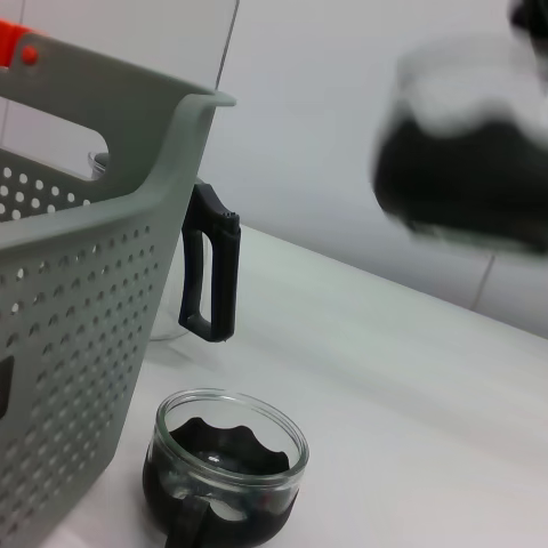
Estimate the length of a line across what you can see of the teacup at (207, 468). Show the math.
Real span ~ 7.4 cm
Endpoints: (143, 468), (304, 468)
Apparent span = 304 - 143 = 161 px
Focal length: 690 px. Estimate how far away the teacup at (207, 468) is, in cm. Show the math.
Distance from the camera = focal length * real span / apparent span = 690 * 7.4 / 161 = 31.7 cm
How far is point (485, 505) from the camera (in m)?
0.428
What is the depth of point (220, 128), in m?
0.916
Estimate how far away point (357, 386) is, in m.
0.542
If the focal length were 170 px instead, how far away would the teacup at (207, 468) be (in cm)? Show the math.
Distance from the camera = focal length * real span / apparent span = 170 * 7.4 / 161 = 7.8 cm
